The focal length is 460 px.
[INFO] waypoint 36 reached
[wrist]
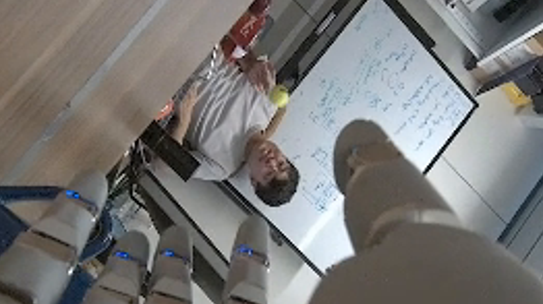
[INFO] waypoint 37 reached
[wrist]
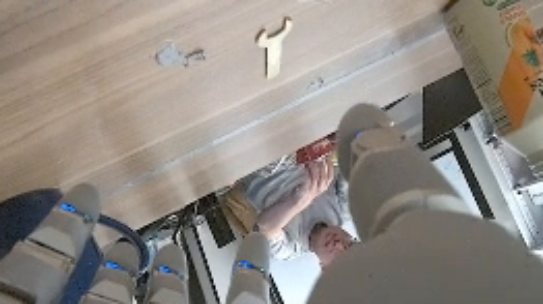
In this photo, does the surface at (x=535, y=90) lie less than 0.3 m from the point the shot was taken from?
no
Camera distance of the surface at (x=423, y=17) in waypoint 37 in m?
0.48 m
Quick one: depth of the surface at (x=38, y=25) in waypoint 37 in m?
0.21 m
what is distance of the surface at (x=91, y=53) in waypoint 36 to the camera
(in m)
0.33 m
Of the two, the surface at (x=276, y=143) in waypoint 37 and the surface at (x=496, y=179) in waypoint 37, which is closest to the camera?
the surface at (x=276, y=143) in waypoint 37
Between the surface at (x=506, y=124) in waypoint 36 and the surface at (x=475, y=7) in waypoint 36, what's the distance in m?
0.65 m
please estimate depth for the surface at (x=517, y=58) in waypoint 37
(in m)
0.45 m
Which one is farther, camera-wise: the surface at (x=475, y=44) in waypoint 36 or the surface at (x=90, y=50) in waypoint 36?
the surface at (x=475, y=44) in waypoint 36
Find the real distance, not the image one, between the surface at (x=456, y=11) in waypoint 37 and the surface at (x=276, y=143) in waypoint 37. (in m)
0.28 m
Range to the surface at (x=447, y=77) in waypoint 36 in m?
2.59 m
